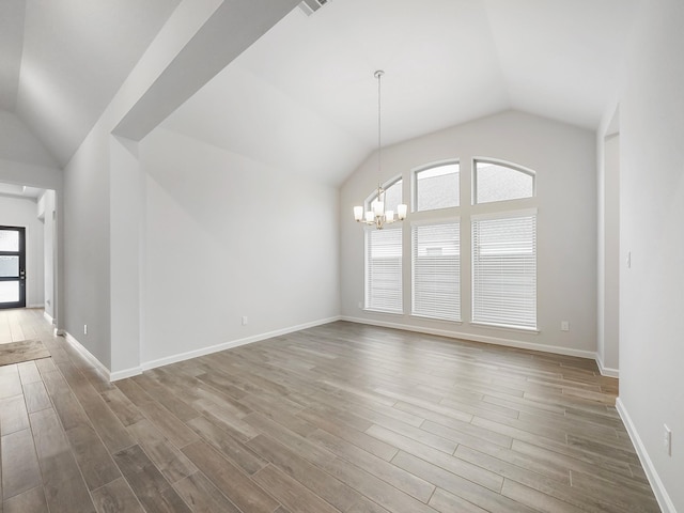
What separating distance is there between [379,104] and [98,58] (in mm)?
3292

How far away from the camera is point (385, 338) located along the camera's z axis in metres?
4.97

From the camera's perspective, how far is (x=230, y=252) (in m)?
4.51

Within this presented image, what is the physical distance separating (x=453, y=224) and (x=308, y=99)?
311cm

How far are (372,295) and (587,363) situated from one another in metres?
3.58

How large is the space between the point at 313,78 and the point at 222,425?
12.9 ft

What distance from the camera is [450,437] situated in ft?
7.11

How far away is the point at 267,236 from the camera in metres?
5.09

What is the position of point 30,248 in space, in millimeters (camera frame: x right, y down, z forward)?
(-9229, -237, 8539)

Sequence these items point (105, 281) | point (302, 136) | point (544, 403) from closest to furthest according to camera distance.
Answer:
point (544, 403) < point (105, 281) < point (302, 136)

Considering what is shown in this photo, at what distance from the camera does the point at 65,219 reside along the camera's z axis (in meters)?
4.98

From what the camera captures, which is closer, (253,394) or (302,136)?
(253,394)

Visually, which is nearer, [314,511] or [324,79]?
[314,511]

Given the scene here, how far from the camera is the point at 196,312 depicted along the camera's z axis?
4.05m

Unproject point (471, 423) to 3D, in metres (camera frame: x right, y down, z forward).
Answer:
(1.06, 1.37, 2.35)

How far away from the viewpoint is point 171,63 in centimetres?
213

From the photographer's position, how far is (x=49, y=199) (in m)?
6.34

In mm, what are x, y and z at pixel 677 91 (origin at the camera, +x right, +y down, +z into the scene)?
(1687, -831, 1451)

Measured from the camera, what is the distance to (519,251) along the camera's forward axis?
4465mm

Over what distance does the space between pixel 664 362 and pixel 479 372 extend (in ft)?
6.58

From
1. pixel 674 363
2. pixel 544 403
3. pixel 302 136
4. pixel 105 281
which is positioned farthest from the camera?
pixel 302 136

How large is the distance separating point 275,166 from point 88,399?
405 centimetres

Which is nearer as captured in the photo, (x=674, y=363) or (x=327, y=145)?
(x=674, y=363)
